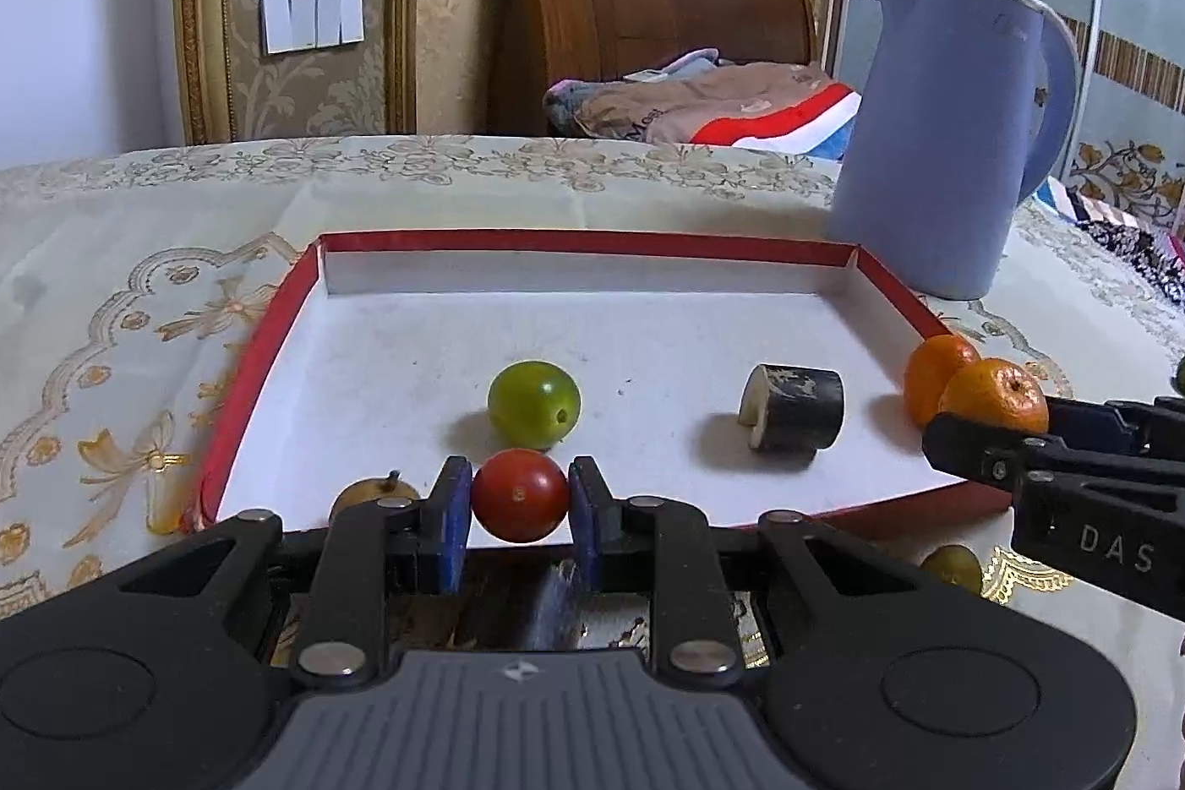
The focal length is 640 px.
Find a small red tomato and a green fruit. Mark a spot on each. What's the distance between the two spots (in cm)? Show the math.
Small red tomato: at (520, 493), depth ≈ 13.6 cm
Green fruit: at (533, 403), depth ≈ 22.8 cm
Gap in the image plane ≈ 0.9 cm
Depth gap = 22.8 - 13.6 = 9.2 cm
Straight-line distance = √(gap in the image plane² + depth gap²) = √(0.9² + 9.2²) = 9.2 cm
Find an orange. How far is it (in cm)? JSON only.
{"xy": [995, 394], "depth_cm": 16.4}
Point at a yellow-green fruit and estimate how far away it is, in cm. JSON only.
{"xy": [952, 564], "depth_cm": 16.7}
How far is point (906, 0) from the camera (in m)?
0.335
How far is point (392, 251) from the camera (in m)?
0.323
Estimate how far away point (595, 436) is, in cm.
25.2
